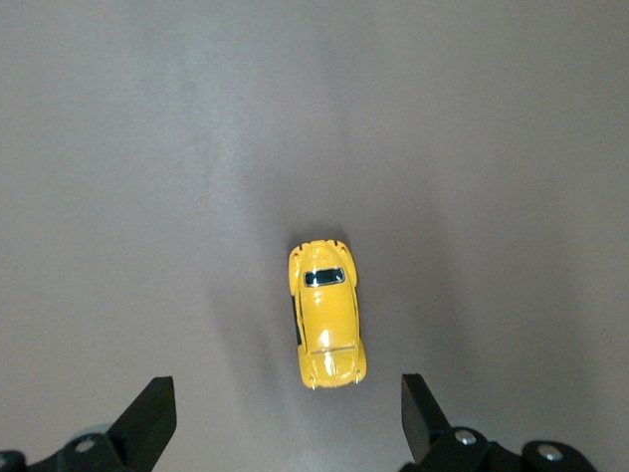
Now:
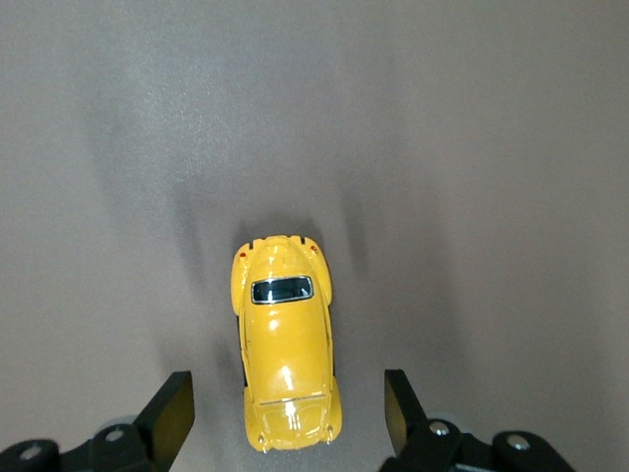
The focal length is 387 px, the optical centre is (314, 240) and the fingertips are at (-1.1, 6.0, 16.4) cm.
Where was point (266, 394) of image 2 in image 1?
[314, 347]
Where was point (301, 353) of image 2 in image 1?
[337, 319]
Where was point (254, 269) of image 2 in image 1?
[304, 264]
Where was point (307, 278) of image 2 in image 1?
[339, 269]
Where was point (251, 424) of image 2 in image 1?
[304, 368]
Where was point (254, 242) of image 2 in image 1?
[302, 245]
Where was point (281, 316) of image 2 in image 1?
[322, 294]
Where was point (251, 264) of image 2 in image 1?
[302, 260]
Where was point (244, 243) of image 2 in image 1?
[296, 246]
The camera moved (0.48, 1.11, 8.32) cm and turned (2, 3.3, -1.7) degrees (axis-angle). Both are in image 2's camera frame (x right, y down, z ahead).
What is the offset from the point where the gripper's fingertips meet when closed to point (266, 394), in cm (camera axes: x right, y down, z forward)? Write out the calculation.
In image 1: (314, 347)
Lens distortion: small
With the camera's turn undone = (314, 347) rotated by (-2, -3.3, 1.7) degrees = (288, 362)
Disparity in y = 362 − 394 = -32 px
Pixels from centre = 362 − 240 = 122 px
Depth = (focal length × move down − pixels from centre × move ahead) ÷ disparity = (387 × 1.11 − 122 × 8.32) ÷ (-32) = (429.57 − 1015.04) ÷ (-32) = -585.47 ÷ (-32) = 18.3 cm
Right of the camera = (x − centre x) × depth ÷ focal length = (266 − 314) × 18.3 ÷ 387 = -2.3 cm
Down from the camera = (y − centre y) × depth ÷ focal length = (394 − 240) × 18.3 ÷ 387 = 7.3 cm
From the fingertips = (right, down, depth) − fingertips = (-2.3, 7.3, 18.3) − (-1.1, 6.0, 16.4) = (-1.2, 1.3, 1.9) cm
Between the fingers? no
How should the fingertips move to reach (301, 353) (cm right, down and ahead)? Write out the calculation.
In image 1: (337, 319)
Lens distortion: small
With the camera's turn undone = (337, 319) rotated by (-2, -3.3, 1.7) degrees = (312, 333)
Disparity in y = 333 − 353 = -20 px
Pixels from centre = 333 − 240 = 93 px
Depth = (focal length × move down − pixels from centre × move ahead) ÷ disparity = (387 × 1.11 − 93 × 8.32) ÷ (-20) = (429.57 − 773.76) ÷ (-20) = -344.19 ÷ (-20) = 17.2 cm
Right of the camera = (x − centre x) × depth ÷ focal length = (301 − 314) × 17.2 ÷ 387 = -0.6 cm
Down from the camera = (y − centre y) × depth ÷ focal length = (353 − 240) × 17.2 ÷ 387 = 5.0 cm
From the fingertips = (right, down, depth) − fingertips = (-0.6, 5.0, 17.2) − (-1.1, 6.0, 16.4) = (0.5, -1.0, 0.8) cm
Between the fingers? maybe
